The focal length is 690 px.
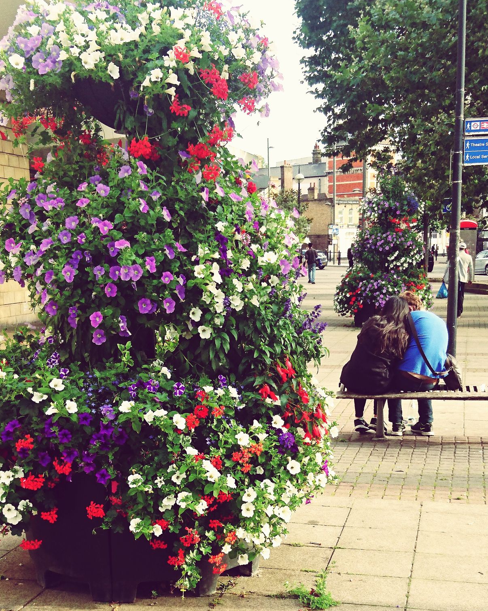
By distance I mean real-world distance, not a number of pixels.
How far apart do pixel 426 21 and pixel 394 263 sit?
556cm

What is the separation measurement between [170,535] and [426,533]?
5.55ft

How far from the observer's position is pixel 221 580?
143 inches

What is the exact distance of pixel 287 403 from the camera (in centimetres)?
349

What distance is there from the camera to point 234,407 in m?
3.39

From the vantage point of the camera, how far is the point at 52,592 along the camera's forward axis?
347cm

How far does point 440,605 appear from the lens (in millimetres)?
3233

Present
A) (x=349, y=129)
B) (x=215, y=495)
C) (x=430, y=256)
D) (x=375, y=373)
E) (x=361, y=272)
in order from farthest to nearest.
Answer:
(x=430, y=256) → (x=349, y=129) → (x=361, y=272) → (x=375, y=373) → (x=215, y=495)

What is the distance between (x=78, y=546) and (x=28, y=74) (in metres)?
2.27

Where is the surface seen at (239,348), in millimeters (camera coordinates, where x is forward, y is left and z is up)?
(3487, 22, -219)

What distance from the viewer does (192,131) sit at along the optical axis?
342 cm

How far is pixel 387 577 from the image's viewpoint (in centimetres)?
355

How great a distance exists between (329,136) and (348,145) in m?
1.55

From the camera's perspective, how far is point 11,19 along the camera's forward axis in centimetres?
1091

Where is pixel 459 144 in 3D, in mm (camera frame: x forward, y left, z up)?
(9312, -2895, 2162)

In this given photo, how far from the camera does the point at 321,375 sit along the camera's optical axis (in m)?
9.66

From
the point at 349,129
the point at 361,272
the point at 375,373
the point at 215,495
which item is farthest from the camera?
the point at 349,129

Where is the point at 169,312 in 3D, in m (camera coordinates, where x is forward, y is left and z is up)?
(3.25, 0.35, -0.03)

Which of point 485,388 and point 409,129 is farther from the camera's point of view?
point 409,129

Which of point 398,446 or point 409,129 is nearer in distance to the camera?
point 398,446

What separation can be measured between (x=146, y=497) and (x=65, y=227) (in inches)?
51.6

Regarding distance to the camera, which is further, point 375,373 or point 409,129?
point 409,129

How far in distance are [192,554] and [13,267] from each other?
64.9 inches
